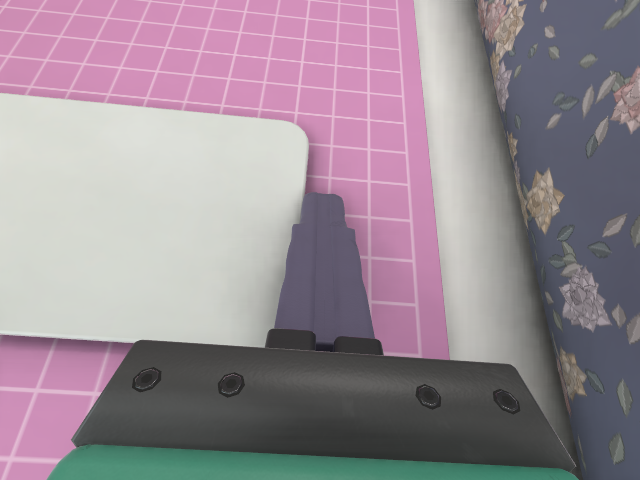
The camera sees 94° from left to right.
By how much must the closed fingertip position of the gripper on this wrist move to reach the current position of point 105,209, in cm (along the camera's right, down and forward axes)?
(-11.4, 0.3, -1.1)

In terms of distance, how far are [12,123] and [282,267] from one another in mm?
180

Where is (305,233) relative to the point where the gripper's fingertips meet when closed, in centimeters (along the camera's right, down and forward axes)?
(-0.7, 1.6, -4.4)

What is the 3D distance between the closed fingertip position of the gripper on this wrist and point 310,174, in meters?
0.031

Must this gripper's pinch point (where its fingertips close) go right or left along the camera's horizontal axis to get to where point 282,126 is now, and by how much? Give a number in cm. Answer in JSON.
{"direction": "left", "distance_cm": 2.5}

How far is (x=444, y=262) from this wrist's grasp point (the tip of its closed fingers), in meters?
0.079

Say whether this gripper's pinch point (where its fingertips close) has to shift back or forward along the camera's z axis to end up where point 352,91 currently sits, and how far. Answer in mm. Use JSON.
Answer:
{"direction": "forward", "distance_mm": 50}

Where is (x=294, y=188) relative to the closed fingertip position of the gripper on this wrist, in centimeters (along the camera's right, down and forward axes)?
(-1.6, -1.1, 0.2)

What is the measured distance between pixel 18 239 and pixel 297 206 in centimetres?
13.9

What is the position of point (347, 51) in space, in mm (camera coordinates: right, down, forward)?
(22, -147, 233)

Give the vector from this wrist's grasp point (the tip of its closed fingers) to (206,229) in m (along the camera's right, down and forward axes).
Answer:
(-0.061, 0.013, -0.011)

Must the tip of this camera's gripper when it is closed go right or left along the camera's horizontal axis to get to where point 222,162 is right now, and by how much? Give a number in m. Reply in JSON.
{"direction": "left", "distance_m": 0.058}

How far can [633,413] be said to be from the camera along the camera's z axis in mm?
109

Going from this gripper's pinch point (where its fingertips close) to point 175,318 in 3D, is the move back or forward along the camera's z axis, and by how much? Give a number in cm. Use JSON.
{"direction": "back", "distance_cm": 2.9}

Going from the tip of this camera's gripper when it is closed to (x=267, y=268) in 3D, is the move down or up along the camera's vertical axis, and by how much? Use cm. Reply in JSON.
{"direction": "down", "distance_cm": 3.3}

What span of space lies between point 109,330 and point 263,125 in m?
0.136

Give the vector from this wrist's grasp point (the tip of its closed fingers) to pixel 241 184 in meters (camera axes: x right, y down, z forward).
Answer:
(-0.045, -0.013, 0.000)

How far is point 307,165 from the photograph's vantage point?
0.190 m

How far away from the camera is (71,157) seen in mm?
166

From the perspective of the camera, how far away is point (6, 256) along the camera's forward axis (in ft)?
0.470
